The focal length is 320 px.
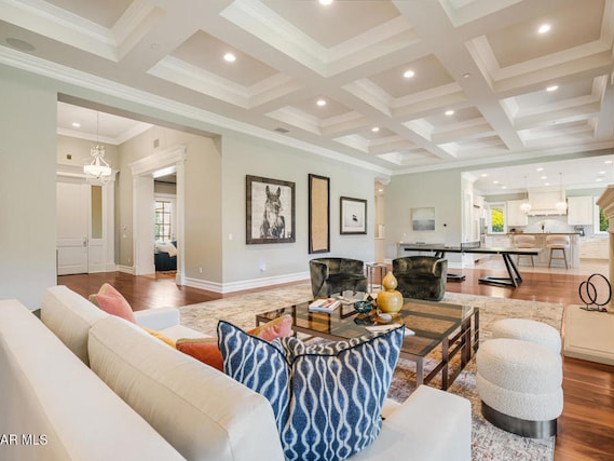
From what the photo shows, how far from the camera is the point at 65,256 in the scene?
782cm

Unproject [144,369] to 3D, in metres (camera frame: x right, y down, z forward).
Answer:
(-0.41, 0.35, 0.82)

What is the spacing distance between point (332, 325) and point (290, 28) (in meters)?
3.11

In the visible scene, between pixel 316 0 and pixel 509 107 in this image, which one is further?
pixel 509 107

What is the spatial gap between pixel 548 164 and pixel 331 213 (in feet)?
18.6

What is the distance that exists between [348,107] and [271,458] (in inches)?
218

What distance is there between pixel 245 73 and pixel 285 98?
629mm

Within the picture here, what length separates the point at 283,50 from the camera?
3485 millimetres

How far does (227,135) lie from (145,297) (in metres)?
3.02

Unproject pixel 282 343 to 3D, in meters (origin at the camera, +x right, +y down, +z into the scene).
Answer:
(-0.08, 0.35, 0.99)

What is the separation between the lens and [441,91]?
4.85 metres

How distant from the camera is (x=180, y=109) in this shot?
16.3ft

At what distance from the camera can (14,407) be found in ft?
3.02

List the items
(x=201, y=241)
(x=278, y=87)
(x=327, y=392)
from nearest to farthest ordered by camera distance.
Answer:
(x=327, y=392), (x=278, y=87), (x=201, y=241)

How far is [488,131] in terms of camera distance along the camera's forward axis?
20.3ft

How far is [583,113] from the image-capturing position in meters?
5.23

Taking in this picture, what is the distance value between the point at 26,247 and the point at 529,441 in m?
4.86

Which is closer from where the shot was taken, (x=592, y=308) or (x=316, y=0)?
(x=316, y=0)

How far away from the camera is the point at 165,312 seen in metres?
2.43

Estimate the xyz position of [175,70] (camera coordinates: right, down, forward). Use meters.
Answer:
(-1.70, -2.07, 4.23)

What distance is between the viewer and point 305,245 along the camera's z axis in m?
7.18

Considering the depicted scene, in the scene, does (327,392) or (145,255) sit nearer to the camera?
(327,392)

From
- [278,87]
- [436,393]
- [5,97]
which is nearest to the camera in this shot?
[436,393]
